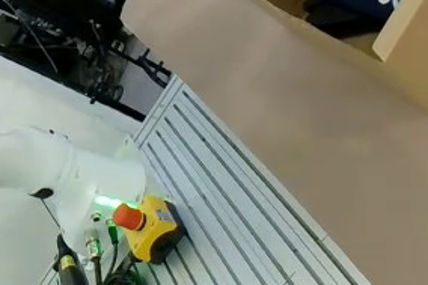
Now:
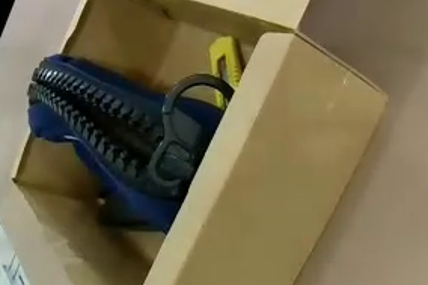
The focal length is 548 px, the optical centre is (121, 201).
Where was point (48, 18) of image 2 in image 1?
out of view
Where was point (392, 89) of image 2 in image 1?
out of view
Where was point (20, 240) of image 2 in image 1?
[196, 72]
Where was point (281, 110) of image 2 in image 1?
out of view
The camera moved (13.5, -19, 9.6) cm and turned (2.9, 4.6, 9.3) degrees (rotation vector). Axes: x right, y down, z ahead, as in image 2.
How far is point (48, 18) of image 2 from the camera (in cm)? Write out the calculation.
Same point in image 1: out of view, so can't triangulate
Estimated depth ≈ 70.5 cm
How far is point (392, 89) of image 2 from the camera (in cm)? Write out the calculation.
Same point in image 1: out of view, so can't triangulate
Estimated depth ≈ 26.7 cm
